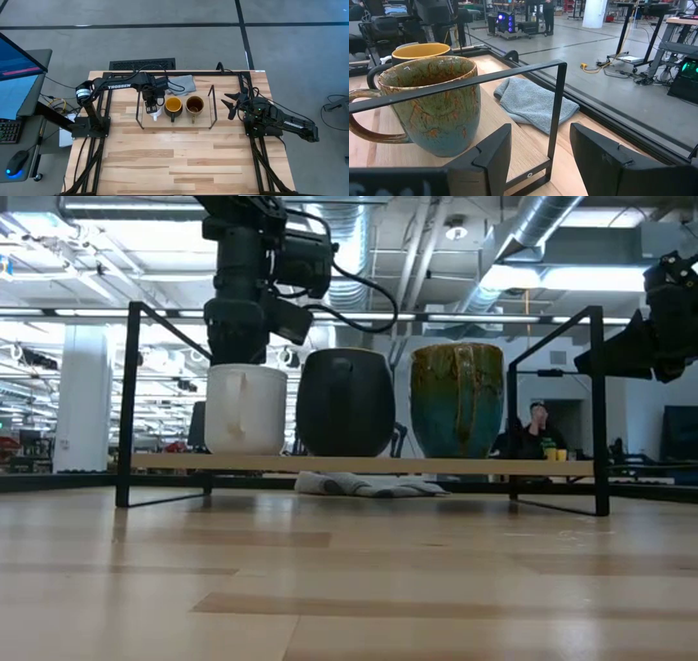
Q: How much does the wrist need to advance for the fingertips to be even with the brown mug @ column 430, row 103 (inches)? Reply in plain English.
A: About 2.5 inches, forward only.
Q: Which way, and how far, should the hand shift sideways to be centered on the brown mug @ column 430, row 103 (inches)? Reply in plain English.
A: Maybe 4.0 inches left.
